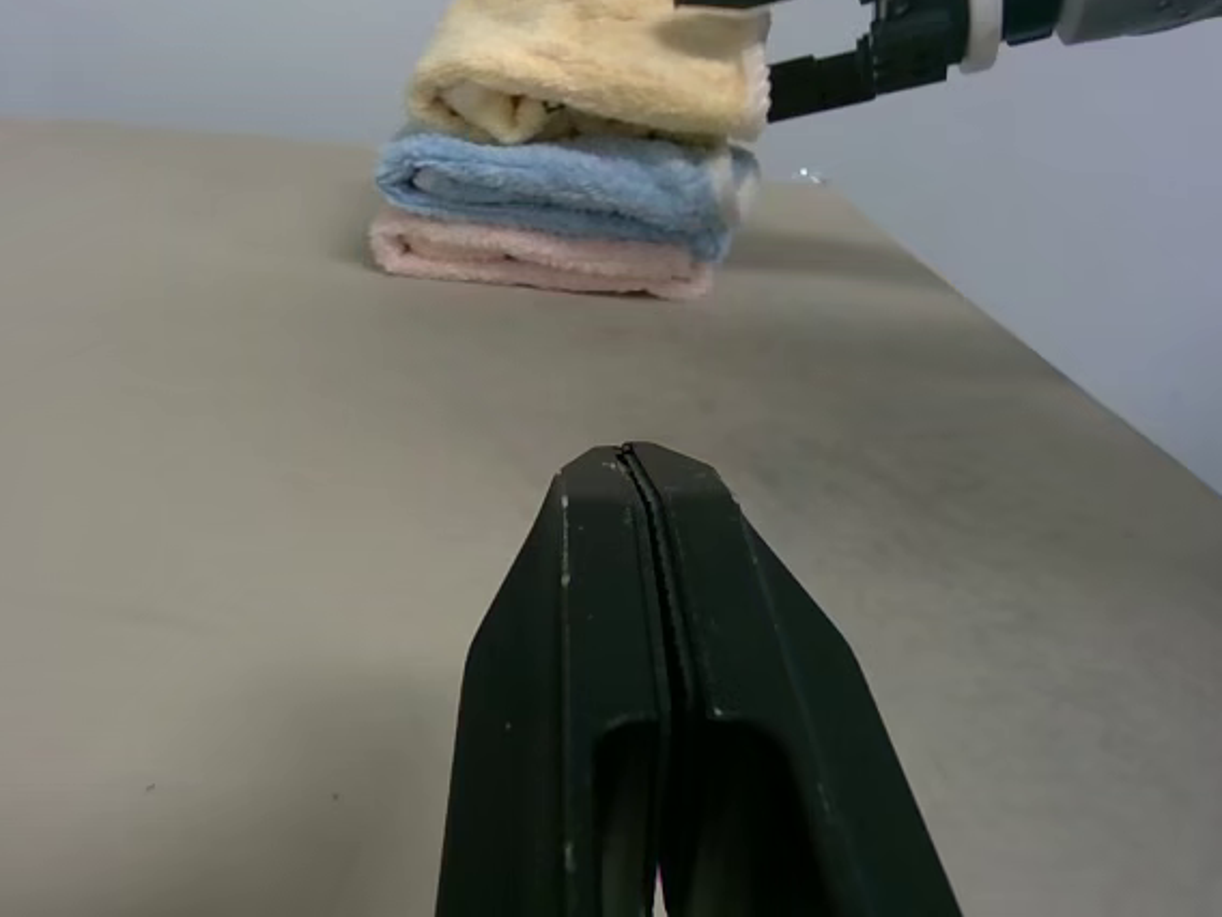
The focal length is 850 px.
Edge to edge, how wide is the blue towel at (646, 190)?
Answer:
About 1.5 inches.
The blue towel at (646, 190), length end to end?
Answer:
About 5.7 inches.
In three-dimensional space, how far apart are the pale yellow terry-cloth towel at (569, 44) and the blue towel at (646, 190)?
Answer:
About 2.5 inches.
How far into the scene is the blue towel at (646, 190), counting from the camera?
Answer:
About 12.9 inches.
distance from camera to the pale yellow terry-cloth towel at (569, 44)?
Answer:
About 12.9 inches.
